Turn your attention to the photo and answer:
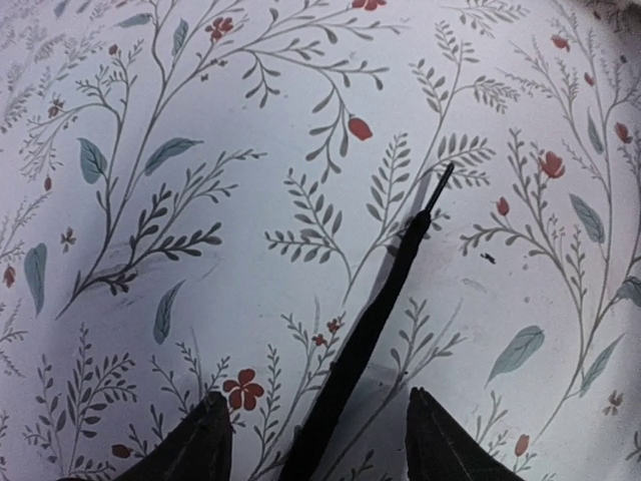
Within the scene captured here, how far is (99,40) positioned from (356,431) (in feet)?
0.80

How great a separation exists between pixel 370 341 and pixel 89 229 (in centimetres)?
12.2

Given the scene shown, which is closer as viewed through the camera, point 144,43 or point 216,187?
point 216,187

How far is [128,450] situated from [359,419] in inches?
3.56

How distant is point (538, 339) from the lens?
0.10m

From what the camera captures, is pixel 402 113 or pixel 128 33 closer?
pixel 402 113

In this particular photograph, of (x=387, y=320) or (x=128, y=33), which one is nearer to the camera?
(x=387, y=320)

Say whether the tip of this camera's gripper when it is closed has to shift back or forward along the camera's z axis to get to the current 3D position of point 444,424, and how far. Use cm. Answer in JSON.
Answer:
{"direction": "back", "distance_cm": 2.3}

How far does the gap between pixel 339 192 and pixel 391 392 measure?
0.228ft

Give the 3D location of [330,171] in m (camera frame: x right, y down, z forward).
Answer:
(0.004, -0.023, 0.120)

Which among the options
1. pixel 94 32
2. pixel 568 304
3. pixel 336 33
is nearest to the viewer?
pixel 568 304

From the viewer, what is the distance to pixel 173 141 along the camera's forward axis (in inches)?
5.14

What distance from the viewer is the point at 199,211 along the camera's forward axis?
0.399 ft

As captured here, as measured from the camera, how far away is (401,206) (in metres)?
0.12

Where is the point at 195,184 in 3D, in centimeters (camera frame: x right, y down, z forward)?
(-4.7, -2.0, 12.4)

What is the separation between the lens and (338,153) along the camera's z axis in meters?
0.12

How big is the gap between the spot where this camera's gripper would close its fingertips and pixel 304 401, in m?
0.01

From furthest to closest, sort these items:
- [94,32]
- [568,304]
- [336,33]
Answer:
[94,32]
[336,33]
[568,304]

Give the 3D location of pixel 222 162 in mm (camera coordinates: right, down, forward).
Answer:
(-36, -28, 125)

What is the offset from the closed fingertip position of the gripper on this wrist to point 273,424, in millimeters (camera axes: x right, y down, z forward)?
(-15, 11, 7)

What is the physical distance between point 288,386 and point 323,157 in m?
0.08

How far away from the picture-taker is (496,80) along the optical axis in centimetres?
12.4

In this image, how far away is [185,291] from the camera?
115 mm

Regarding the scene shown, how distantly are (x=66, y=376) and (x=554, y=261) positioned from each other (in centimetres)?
20.0

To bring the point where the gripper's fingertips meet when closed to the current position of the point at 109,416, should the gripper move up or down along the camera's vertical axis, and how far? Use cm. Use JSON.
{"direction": "down", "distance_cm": 2.0}

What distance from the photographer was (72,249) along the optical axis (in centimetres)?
12.4

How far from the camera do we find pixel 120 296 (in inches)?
4.59
